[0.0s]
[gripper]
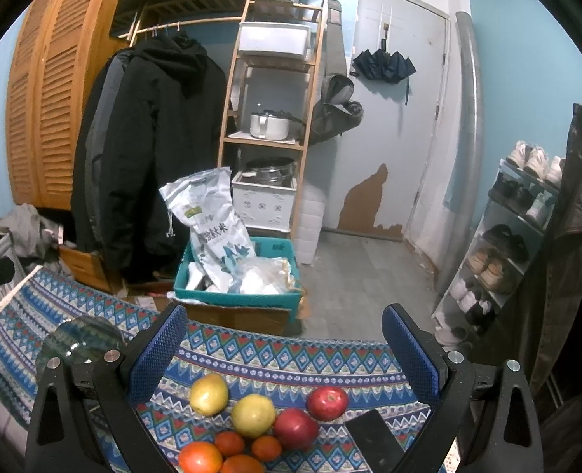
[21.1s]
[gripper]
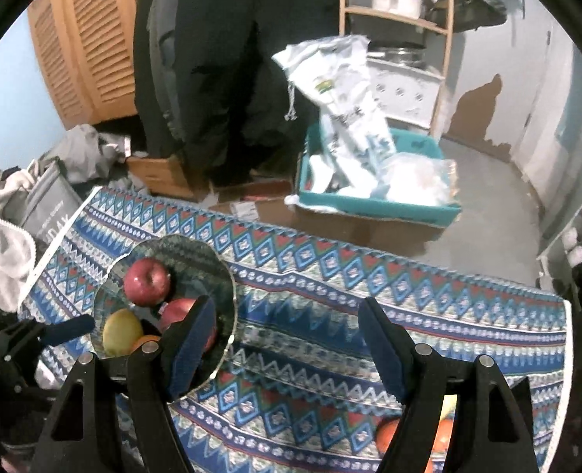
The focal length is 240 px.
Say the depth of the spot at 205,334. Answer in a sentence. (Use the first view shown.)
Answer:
It's roughly 17 in from the lens.
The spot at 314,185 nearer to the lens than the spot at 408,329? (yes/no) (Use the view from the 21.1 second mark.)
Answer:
no
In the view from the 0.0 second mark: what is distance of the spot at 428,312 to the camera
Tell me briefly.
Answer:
Around 45 in.
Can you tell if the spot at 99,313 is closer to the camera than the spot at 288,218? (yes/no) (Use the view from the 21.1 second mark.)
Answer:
yes
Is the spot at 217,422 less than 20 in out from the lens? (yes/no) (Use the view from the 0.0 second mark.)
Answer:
yes
